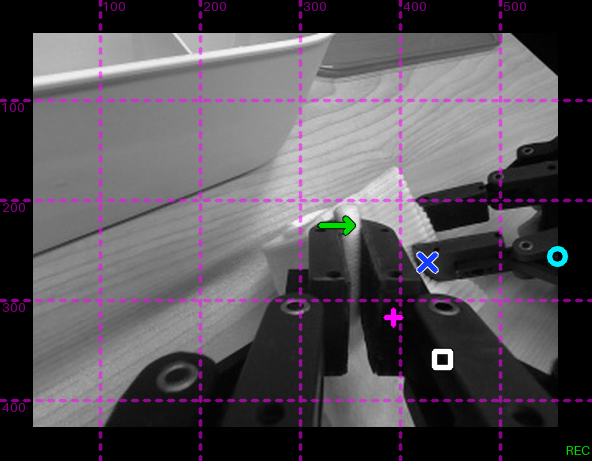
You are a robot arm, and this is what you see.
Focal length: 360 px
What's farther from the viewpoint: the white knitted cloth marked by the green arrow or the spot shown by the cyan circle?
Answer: The spot shown by the cyan circle
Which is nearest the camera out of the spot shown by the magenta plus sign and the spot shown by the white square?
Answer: The spot shown by the white square
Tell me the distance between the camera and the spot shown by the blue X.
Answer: Roughly 22.2 centimetres
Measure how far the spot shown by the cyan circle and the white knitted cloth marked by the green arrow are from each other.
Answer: Roughly 14.3 centimetres
